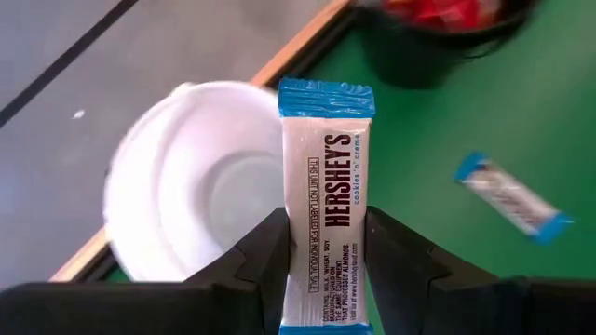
does the white-and-blue candy bar seen at <326, 209> sit further than 7 cm away from the lens
yes
Which is closest to the camera between the white bucket seen at <178, 187> and point <292, 129>?
point <292, 129>
The white bucket seen at <178, 187> from point <144, 128>, distance? (Unit: cm) Roughly is fine.
7 cm
